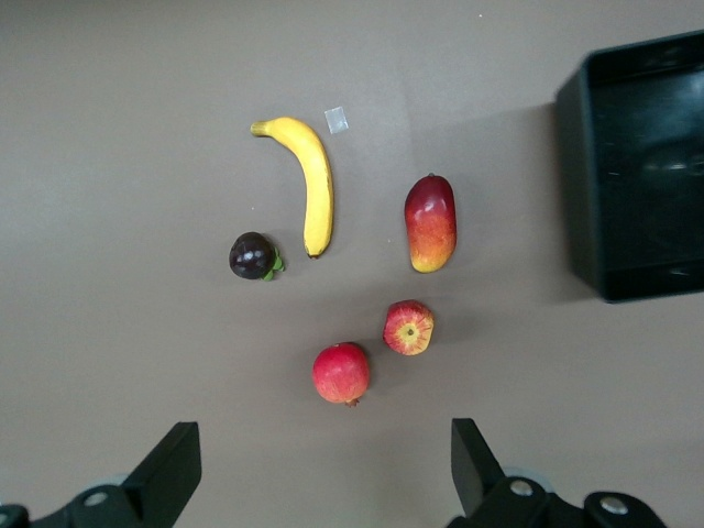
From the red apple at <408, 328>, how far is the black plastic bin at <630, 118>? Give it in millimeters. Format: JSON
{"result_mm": 377}
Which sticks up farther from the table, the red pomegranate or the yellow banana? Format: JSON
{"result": "red pomegranate"}
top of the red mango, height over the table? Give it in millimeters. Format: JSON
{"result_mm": 56}
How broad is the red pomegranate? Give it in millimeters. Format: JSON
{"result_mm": 74}
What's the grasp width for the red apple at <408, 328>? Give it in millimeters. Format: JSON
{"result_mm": 59}
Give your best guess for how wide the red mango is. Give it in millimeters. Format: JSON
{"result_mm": 60}
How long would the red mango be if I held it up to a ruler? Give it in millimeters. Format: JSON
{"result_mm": 115}
